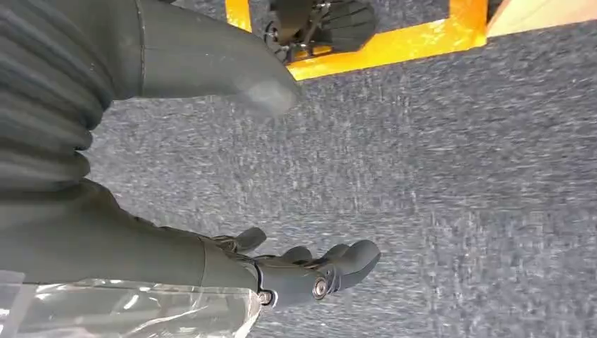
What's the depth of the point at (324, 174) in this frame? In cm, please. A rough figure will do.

69

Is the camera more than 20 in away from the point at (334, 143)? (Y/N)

Y

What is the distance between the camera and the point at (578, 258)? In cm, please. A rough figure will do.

54

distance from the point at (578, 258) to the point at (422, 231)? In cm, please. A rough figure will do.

26

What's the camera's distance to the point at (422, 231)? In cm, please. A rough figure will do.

63

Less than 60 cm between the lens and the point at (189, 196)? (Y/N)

N

